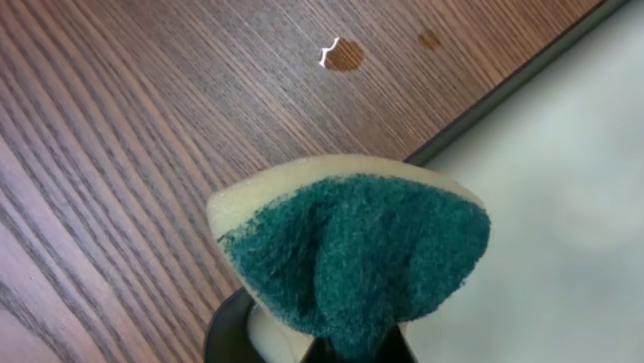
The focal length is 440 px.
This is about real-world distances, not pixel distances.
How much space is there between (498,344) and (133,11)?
0.757 ft

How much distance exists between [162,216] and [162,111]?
48 millimetres

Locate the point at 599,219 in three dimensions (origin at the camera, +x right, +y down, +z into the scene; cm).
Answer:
(13.0, 1.7, 19.1)

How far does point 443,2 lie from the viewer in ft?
0.676

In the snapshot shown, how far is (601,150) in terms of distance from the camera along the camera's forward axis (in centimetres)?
19.3

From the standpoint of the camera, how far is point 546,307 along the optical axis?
0.623 feet

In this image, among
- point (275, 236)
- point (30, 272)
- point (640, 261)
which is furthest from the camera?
point (30, 272)

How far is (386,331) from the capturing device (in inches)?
3.12

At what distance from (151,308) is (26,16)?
0.148m

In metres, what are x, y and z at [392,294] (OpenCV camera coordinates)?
(0.013, 0.021, 0.080)

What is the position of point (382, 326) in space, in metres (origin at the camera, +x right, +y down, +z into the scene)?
(0.011, 0.027, 0.078)

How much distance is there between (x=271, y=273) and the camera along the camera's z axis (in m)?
0.078

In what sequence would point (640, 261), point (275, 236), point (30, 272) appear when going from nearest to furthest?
1. point (275, 236)
2. point (640, 261)
3. point (30, 272)

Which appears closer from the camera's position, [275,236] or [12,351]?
[275,236]

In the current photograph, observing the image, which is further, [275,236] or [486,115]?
[486,115]

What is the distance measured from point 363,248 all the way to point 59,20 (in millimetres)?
209

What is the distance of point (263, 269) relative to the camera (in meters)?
0.078

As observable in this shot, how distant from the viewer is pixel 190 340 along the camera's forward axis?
0.661 feet

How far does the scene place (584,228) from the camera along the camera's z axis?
19.1cm

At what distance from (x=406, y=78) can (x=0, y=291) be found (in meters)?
0.210

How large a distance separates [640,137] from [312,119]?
0.509 feet

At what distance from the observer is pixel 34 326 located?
0.206 m
